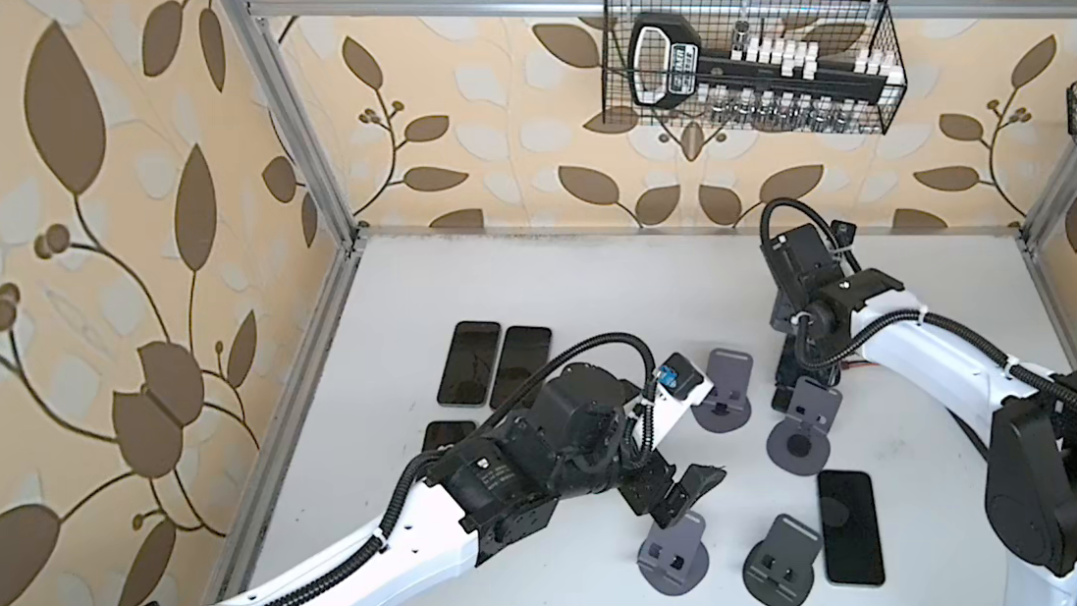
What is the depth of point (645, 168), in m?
1.17
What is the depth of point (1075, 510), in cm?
51.9
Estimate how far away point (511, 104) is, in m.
1.07
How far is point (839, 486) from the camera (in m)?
0.94
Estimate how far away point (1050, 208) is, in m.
1.20
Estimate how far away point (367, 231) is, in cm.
127.0
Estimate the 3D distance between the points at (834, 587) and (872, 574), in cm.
4.8
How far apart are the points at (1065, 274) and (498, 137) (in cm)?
95.7
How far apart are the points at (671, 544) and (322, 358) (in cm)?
61.2
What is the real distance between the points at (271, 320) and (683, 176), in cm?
65.7
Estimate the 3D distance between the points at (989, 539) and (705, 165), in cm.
74.6
